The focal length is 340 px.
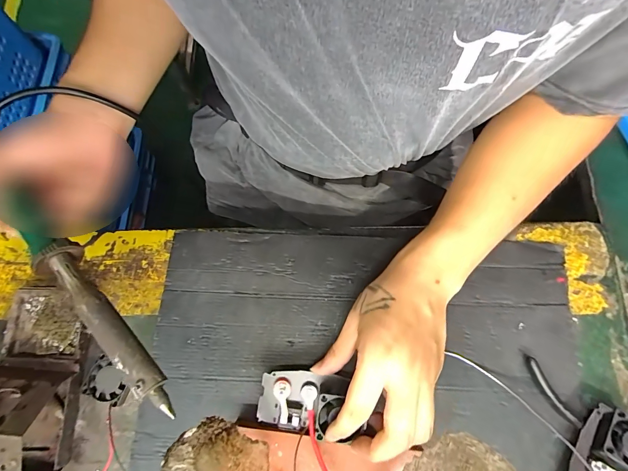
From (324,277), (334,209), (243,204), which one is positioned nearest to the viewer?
(324,277)

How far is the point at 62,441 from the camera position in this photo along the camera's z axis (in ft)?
1.023

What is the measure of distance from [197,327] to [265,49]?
259 millimetres

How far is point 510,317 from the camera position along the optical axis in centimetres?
34.3

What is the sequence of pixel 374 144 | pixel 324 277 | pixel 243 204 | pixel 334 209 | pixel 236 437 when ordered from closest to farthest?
pixel 236 437 → pixel 374 144 → pixel 324 277 → pixel 334 209 → pixel 243 204

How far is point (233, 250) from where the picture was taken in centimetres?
36.2

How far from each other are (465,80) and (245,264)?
0.254 meters

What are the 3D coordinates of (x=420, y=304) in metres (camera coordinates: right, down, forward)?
(0.085, 0.055, 0.275)

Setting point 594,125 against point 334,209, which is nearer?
point 594,125

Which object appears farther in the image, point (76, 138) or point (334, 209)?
point (334, 209)

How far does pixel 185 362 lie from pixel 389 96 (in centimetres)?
30.0

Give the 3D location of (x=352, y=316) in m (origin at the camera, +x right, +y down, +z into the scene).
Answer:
(0.033, 0.070, 0.296)

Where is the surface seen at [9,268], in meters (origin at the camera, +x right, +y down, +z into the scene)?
(-0.322, 0.035, 0.364)

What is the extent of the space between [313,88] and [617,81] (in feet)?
0.702

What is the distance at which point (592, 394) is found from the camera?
1.061 ft

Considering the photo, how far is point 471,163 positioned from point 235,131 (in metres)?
0.277

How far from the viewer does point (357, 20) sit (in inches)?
7.35

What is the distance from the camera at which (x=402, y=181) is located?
1.306 ft

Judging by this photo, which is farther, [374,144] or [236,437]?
[374,144]

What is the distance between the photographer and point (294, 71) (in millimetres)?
239

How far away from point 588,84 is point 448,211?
0.434ft

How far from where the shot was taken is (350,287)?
354 millimetres

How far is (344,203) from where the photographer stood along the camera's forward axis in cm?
41.0
